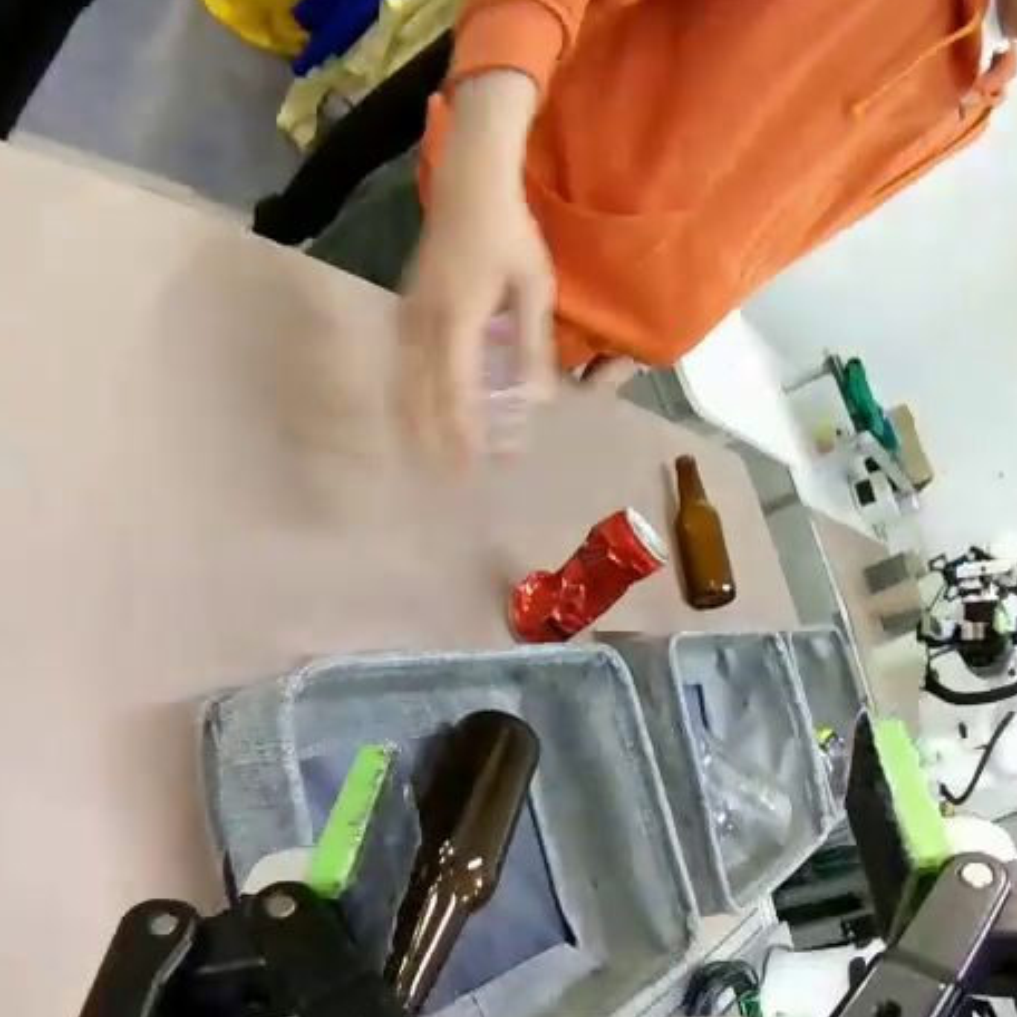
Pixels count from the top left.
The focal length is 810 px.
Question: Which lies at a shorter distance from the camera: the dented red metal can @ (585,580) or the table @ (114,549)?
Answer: table

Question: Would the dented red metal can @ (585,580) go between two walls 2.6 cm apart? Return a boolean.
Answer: false

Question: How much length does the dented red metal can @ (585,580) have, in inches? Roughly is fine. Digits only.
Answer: 5

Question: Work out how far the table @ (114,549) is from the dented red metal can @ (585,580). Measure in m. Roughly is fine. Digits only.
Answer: 0.32

